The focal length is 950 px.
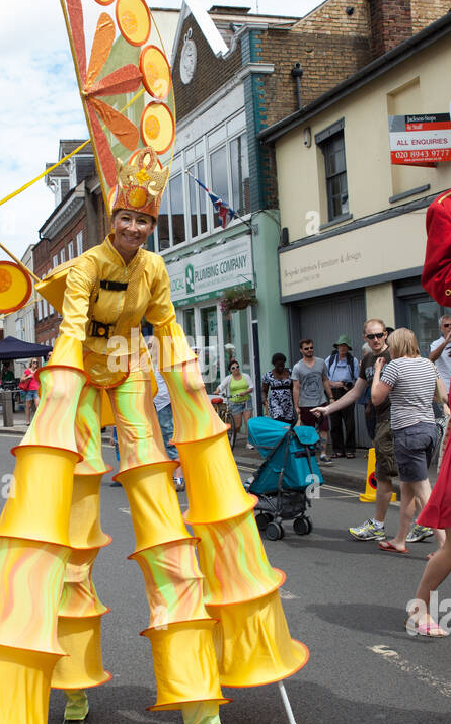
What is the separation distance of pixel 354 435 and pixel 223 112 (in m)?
9.96

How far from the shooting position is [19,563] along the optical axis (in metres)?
2.94

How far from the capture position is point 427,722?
3.94 metres

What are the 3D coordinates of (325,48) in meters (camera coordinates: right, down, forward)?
(2.22, -7.02, 21.74)

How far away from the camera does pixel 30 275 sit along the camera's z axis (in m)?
4.31

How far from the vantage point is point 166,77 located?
4653 mm

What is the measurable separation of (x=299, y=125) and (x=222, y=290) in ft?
15.7

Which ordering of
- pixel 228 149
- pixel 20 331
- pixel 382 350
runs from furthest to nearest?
pixel 20 331, pixel 228 149, pixel 382 350

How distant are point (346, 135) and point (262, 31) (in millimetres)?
4932

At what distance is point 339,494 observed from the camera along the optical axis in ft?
38.8

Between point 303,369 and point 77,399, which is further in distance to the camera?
point 303,369

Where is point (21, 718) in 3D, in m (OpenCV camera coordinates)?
(-0.62, 1.09, 2.81)

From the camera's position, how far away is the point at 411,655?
4960 mm

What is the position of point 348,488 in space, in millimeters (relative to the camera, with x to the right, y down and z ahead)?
(1598, 1662, 12466)

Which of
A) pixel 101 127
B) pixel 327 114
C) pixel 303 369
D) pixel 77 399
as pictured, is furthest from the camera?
pixel 327 114

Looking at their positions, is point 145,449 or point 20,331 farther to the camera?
point 20,331

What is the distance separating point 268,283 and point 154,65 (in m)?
16.3

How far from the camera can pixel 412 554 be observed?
7833 mm

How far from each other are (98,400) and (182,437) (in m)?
0.38

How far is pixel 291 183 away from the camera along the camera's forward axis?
20.2 m

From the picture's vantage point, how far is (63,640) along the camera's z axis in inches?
147

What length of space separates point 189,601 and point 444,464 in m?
2.53
